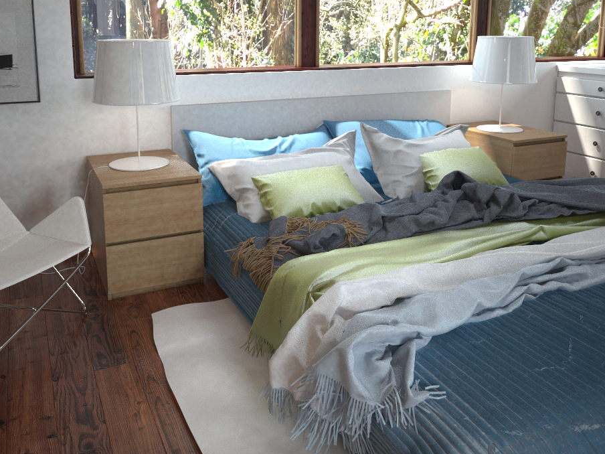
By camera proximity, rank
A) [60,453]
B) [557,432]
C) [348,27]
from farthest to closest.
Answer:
1. [348,27]
2. [60,453]
3. [557,432]

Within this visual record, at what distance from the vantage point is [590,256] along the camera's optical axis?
215 cm

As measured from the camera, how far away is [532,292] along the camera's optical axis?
6.43 ft

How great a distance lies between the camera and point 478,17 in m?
3.93

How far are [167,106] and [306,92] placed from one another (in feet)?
2.72

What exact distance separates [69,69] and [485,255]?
82.5 inches

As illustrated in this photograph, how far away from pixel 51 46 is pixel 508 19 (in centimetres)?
309

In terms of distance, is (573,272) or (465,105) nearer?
(573,272)

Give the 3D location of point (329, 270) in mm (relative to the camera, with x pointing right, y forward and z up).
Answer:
(87, 1934, -135)

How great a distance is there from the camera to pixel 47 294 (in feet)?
8.67

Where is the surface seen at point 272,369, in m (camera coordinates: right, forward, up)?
(-0.09, 1.74, -0.40)

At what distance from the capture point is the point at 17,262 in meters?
2.22

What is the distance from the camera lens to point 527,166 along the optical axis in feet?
11.4

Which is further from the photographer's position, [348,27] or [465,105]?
[465,105]

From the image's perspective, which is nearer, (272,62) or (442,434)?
(442,434)

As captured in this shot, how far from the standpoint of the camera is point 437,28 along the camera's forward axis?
150 inches

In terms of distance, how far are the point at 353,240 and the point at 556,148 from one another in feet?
6.19

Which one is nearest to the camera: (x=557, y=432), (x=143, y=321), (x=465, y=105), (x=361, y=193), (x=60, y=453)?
(x=557, y=432)

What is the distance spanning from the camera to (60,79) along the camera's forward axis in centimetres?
277

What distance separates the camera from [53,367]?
6.97ft

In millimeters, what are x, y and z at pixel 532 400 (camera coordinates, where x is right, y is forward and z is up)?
(540, 1479, -400)

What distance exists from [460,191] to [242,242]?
94cm

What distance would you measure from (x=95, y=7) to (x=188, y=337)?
1751 millimetres
